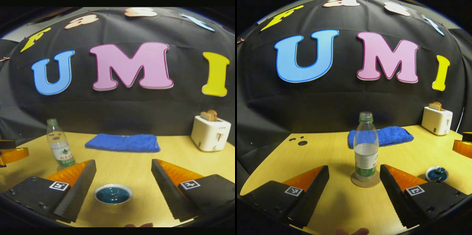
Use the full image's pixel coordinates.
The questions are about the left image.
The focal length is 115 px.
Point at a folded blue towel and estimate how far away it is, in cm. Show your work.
Location: (122, 142)
Endpoints: (86, 142), (157, 143)
Apparent size = sqrt((157 - 86)**2 + (143 - 142)**2) = 71 px
Actual size ~ 35.5 cm
Distance from the camera = focal length * actual size / apparent size = 115 * 35.5 / 71 = 57.5 cm
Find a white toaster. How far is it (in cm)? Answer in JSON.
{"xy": [210, 133], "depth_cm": 37.6}
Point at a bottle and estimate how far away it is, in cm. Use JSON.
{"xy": [59, 144], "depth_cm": 29.8}
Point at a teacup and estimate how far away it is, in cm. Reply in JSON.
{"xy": [113, 194], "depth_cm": 21.8}
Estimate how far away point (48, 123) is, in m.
0.291
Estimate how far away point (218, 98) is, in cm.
47.6
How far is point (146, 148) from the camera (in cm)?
49.4
